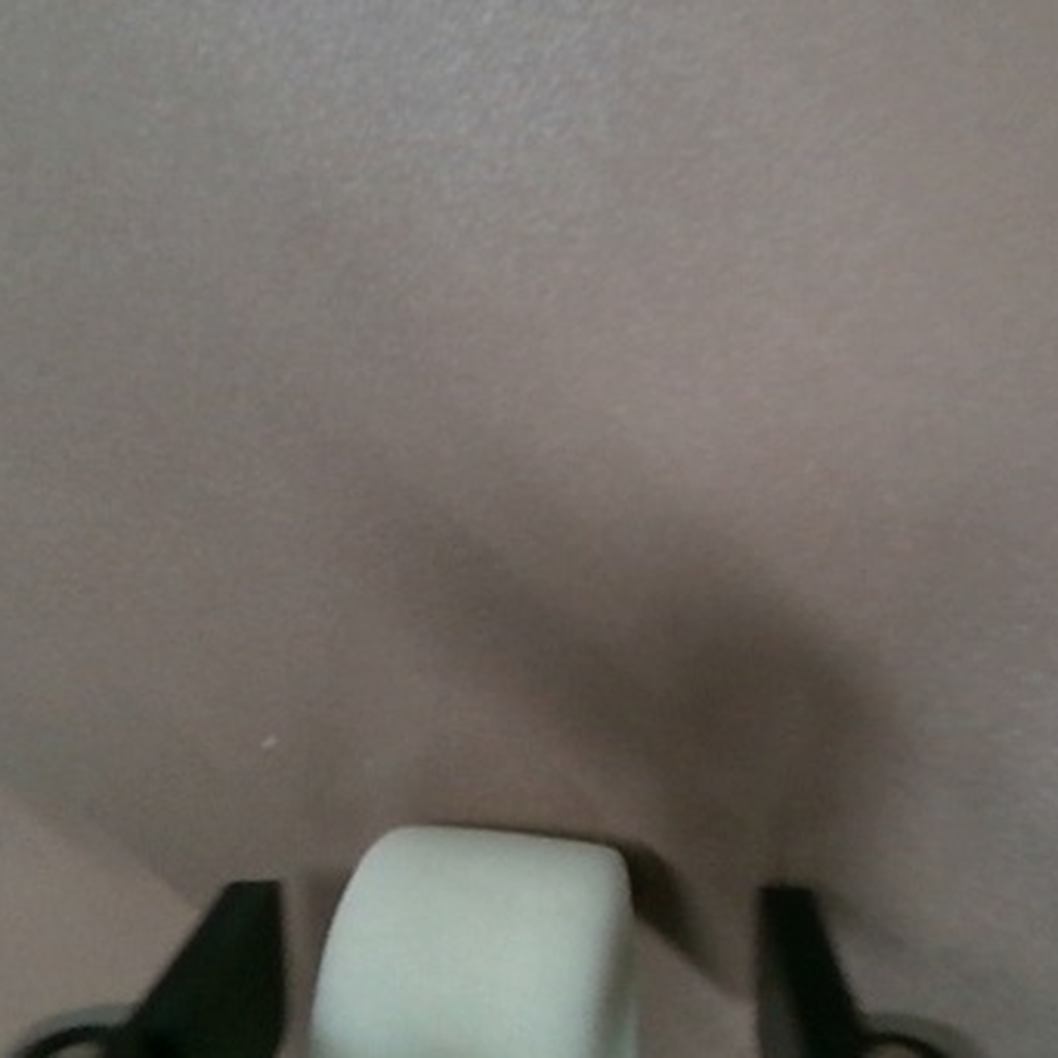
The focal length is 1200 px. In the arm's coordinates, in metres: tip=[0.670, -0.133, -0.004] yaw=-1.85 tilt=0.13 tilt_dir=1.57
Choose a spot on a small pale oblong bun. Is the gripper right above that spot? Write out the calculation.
Small pale oblong bun: pixel (465, 1047)
Spot straight below the gripper: (516, 986)
Error right in the image ≈ 0.004 m
Error up in the image ≈ 0.017 m (as if seen from straight overhead; perspective puts the point's pixel below the landing spot)
Image right, in the arm's axes = (cos(yaw), sin(yaw)) = (cos(-1.85), sin(-1.85)) = (-0.276, -0.961)
Image up, in the arm's axes = (-sin(yaw), cos(yaw)) = (0.961, -0.276)
Move = error right × image right + error up × image up = 0.004 × (-0.276, -0.961) + 0.017 × (0.961, -0.276) = (0.015, -0.009) m
New position = tip + move = (0.670, -0.133) + (0.015, -0.009) = (0.685, -0.142) m
Length of the move = √(0.015² + (-0.009)²) = 0.017 m
Lined up (within 0.02 m)? 0.017 < 0.02, so yes
